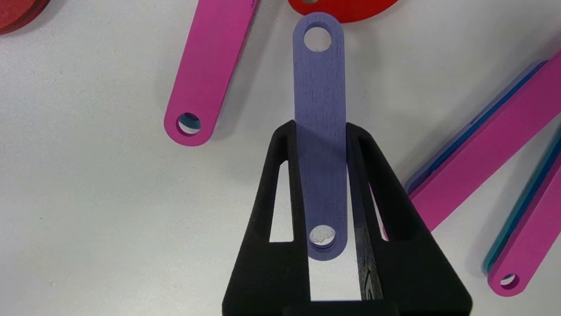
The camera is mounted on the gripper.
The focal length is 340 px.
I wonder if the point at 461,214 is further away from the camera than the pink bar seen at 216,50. yes
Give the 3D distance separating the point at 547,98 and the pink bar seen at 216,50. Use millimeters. around 137 mm
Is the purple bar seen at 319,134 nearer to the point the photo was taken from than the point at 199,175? yes
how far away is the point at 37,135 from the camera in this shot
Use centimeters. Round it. around 15 cm
